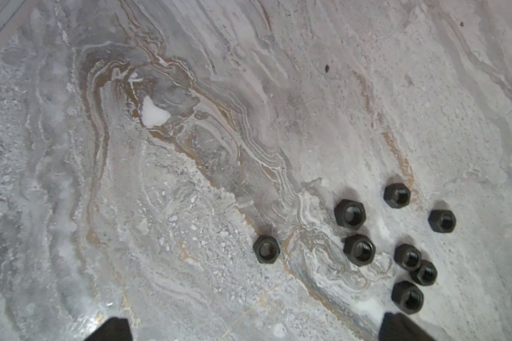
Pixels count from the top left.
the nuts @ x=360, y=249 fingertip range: 14.6 centimeters.
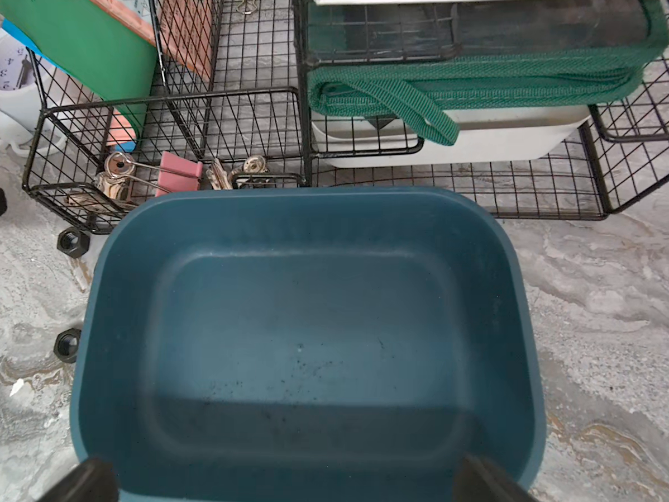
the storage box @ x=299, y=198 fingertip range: 16.9 centimeters.
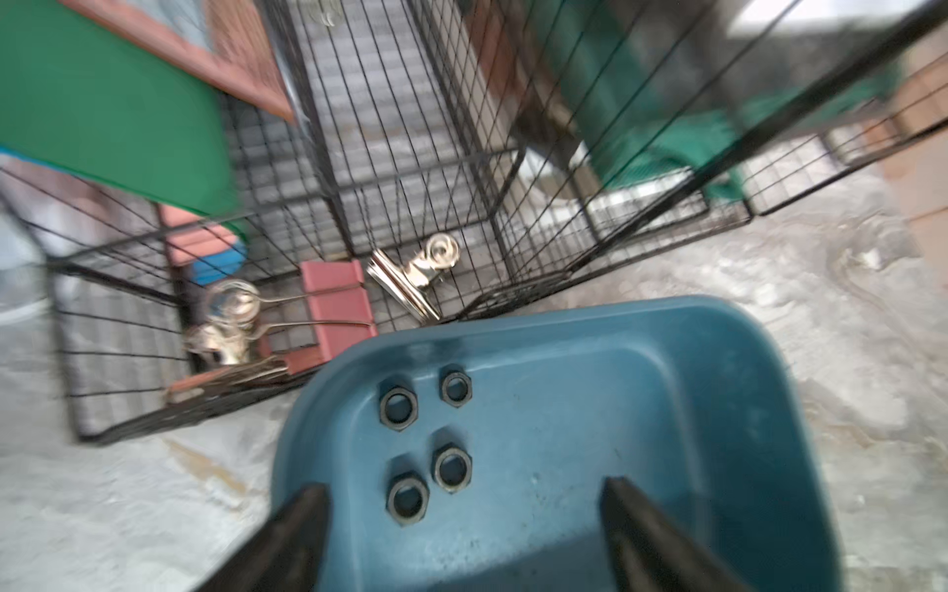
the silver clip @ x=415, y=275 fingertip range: 11.7 centimeters.
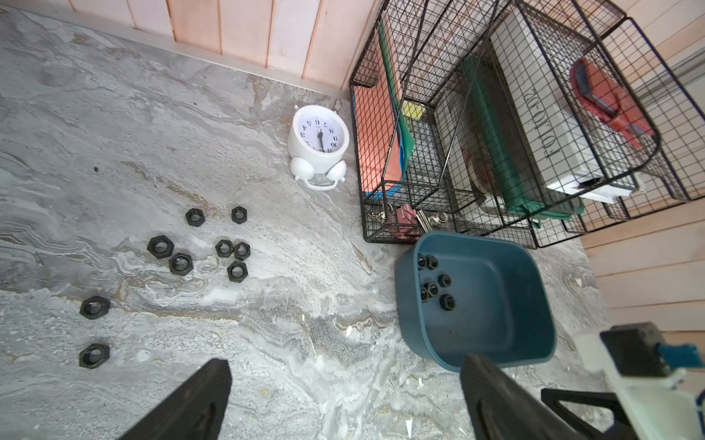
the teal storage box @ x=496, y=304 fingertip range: 41.3 centimeters.
